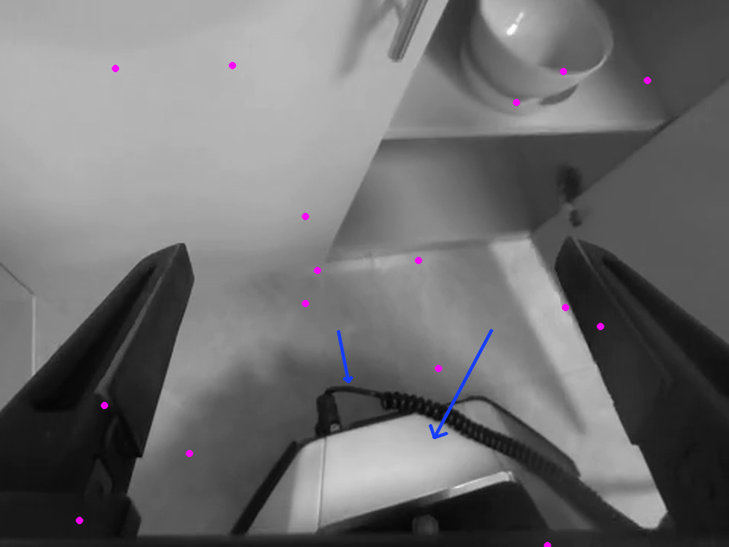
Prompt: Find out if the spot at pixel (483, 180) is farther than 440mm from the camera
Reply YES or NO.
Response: YES.

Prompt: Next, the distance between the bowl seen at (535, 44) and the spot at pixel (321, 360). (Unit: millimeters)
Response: 543mm.

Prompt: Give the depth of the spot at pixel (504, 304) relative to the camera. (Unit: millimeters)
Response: 952mm.

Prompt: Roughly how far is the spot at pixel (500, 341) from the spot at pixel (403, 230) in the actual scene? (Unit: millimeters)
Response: 291mm.

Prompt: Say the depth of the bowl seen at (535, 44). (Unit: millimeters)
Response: 604mm.

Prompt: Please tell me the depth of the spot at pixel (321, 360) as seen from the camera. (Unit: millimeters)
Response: 814mm.

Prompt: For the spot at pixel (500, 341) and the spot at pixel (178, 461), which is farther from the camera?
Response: The spot at pixel (500, 341).

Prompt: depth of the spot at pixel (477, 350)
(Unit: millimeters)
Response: 899mm.

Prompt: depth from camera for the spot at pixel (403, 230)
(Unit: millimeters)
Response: 805mm.

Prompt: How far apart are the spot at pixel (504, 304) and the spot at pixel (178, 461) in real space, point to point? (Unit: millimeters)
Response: 628mm.

